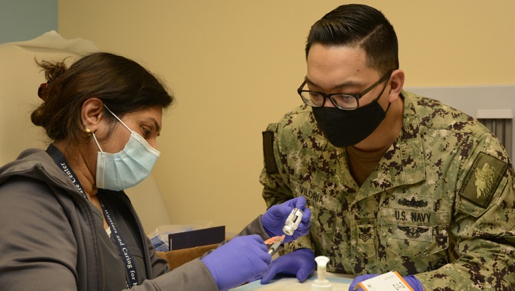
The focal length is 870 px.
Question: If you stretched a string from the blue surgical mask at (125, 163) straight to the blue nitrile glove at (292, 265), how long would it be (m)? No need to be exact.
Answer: 0.3 m

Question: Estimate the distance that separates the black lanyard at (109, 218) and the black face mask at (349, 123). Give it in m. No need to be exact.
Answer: 0.4 m

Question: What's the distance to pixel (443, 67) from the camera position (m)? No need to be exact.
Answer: 1.7 m

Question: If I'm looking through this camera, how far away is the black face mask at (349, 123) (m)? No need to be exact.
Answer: 1.4 m

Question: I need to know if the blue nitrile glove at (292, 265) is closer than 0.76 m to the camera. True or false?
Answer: false

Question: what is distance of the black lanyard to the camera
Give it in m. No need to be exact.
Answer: 1.4 m

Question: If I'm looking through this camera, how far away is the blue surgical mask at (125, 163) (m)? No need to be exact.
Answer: 1.3 m

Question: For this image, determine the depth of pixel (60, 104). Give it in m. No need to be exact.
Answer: 1.3 m

